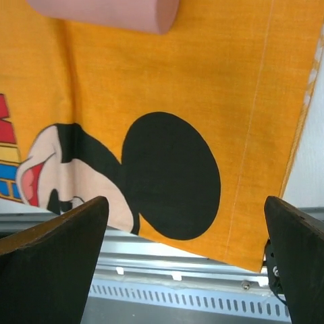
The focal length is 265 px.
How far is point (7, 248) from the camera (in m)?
0.08
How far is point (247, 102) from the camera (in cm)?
27.0
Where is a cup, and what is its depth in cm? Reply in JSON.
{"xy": [111, 12], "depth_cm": 23.9}
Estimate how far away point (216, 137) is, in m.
0.29
